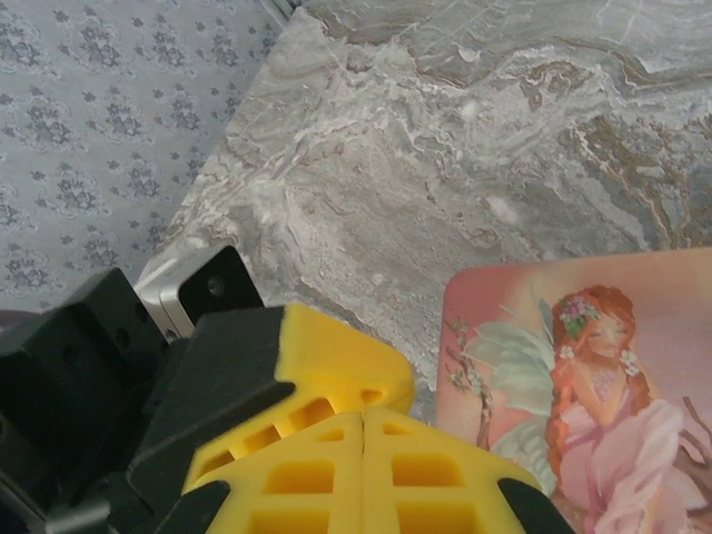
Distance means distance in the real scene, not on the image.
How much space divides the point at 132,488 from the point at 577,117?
346 millimetres

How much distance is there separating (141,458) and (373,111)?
0.406m

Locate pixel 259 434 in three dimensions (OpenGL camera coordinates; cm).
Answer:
(-2.2, -3.8, -9.8)

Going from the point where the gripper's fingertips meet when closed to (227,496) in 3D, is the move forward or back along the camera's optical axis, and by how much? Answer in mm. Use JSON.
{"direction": "back", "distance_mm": 33}

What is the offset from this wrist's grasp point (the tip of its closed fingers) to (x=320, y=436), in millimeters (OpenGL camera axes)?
(-8, 4, 14)

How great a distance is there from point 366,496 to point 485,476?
0.060ft

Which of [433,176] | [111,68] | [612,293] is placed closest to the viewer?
[612,293]

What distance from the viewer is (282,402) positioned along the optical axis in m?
0.097

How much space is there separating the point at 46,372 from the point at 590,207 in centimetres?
30.3

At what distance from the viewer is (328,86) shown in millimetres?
502

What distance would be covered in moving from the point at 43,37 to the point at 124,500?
0.578 metres

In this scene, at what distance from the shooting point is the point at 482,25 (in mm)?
406

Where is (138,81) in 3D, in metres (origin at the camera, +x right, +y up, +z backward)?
(-0.288, 0.242, -0.565)

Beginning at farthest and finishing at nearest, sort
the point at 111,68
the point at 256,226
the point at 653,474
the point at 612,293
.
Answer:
the point at 111,68 > the point at 256,226 > the point at 612,293 > the point at 653,474

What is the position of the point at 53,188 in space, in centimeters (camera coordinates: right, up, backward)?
(-37.4, 9.6, -52.8)

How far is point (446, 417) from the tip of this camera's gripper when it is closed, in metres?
0.125

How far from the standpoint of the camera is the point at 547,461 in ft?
0.581

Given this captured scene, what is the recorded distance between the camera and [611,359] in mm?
180

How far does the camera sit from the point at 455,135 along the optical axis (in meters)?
0.373

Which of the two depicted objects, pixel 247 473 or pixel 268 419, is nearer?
pixel 247 473

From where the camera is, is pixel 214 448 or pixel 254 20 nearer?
pixel 214 448

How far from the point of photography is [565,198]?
0.986 ft

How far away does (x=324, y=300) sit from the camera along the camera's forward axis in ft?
1.257

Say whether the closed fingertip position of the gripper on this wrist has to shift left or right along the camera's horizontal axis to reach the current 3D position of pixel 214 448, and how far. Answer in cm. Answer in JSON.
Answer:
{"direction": "left", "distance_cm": 3.3}

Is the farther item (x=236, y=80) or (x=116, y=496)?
(x=236, y=80)

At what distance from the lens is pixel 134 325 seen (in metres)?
0.152

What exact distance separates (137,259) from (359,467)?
64.3 centimetres
